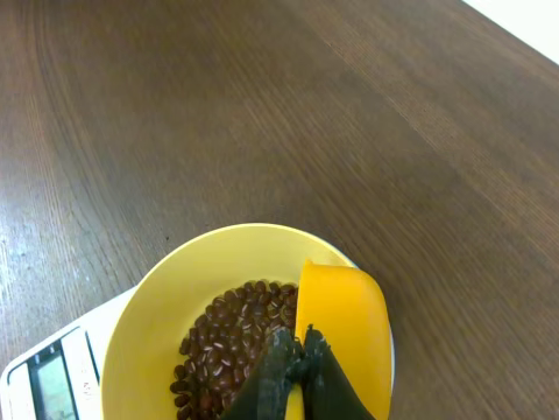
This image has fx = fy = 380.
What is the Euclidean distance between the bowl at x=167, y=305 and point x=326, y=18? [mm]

340 mm

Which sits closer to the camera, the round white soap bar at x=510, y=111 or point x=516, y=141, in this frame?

round white soap bar not visible

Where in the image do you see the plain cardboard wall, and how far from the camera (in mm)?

no plain cardboard wall visible

